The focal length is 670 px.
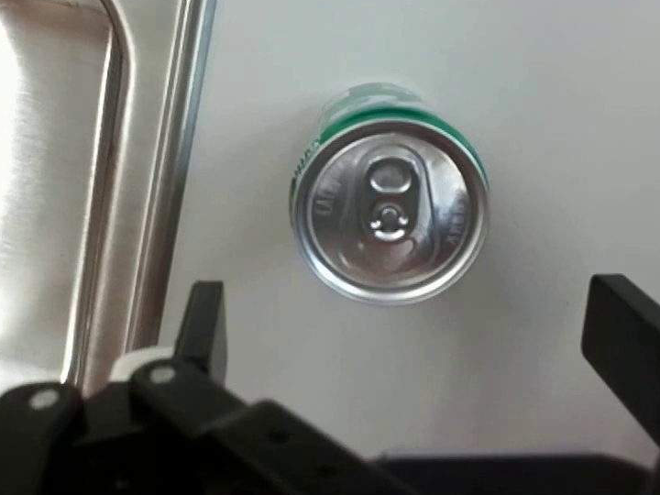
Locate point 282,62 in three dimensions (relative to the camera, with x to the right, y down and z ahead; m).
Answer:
(-0.020, -0.077, 0.277)

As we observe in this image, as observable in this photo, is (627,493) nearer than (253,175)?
Yes

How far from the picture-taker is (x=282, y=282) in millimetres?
311

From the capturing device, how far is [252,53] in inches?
10.84

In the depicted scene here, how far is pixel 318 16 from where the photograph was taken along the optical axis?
10.65 inches

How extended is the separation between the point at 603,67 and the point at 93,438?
0.812ft

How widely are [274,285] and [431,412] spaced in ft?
0.329

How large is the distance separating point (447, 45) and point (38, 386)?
0.717ft

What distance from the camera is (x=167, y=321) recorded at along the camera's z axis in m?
0.316

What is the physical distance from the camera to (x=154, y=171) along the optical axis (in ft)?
0.920

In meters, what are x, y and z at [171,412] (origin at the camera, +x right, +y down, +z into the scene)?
(-0.025, 0.026, 0.104)

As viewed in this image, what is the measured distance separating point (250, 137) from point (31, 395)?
19.6cm

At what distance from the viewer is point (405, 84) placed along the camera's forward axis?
28.1cm

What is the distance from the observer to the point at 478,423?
0.334 m

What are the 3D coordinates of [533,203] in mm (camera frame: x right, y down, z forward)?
(87, -19, 297)

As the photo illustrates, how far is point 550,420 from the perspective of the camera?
1.090 ft

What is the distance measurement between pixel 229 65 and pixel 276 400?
6.40 inches

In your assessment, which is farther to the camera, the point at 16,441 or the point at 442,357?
the point at 442,357

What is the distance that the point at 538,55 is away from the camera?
27.6 centimetres

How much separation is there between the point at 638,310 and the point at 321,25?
17.8 cm

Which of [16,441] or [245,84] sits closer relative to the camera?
[16,441]
